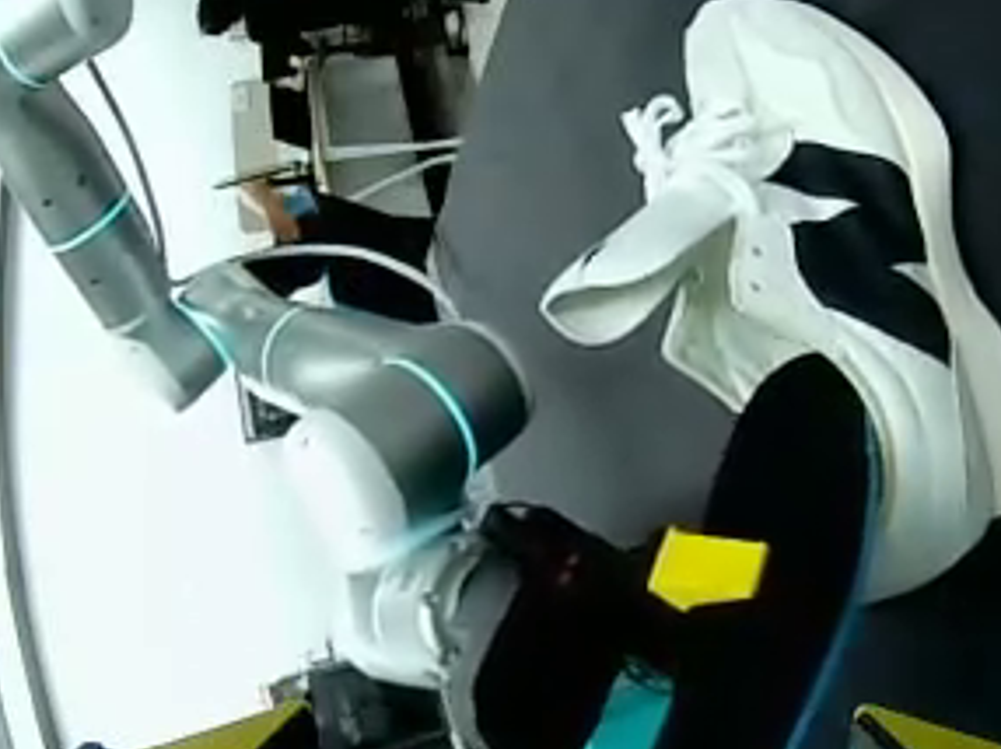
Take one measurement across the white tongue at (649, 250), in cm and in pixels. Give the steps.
Real size ~ 8.1 cm
Edge pixels: (566, 334), (712, 188)
Size in the image = sqrt((712 - 566)**2 + (334 - 188)**2) = 206 px
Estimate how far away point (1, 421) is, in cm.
270.6
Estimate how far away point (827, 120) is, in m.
0.270
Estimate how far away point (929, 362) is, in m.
0.246
